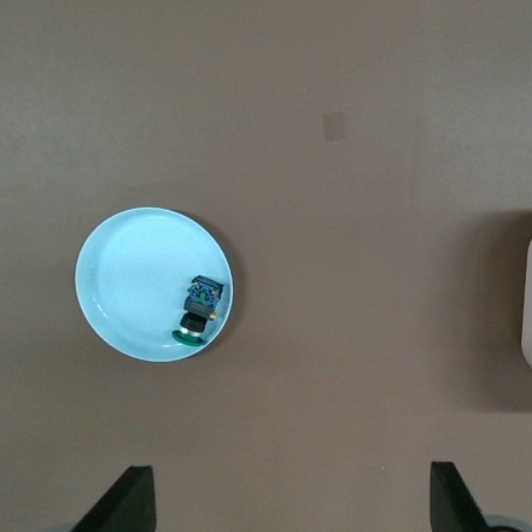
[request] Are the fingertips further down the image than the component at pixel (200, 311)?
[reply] yes
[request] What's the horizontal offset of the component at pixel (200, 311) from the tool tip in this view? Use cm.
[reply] left: 13.4 centimetres
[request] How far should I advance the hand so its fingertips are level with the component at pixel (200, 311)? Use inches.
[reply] ~14.9 inches
